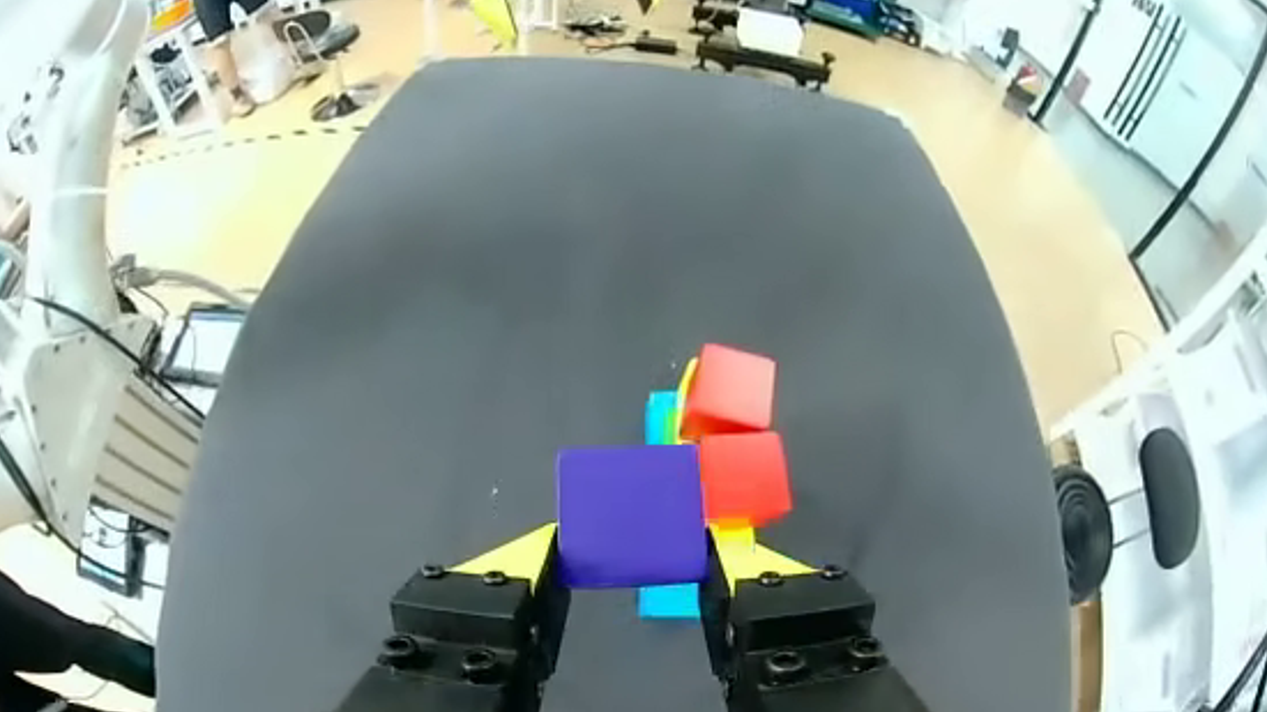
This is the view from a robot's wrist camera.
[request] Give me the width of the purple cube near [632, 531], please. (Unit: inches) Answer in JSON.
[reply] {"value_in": 1.1}
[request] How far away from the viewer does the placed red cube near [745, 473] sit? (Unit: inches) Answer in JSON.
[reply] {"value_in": 6.3}
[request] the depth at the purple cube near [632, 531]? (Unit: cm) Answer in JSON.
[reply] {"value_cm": 9.0}
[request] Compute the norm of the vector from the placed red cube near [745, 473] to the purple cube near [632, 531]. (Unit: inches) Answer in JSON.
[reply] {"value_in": 3.1}
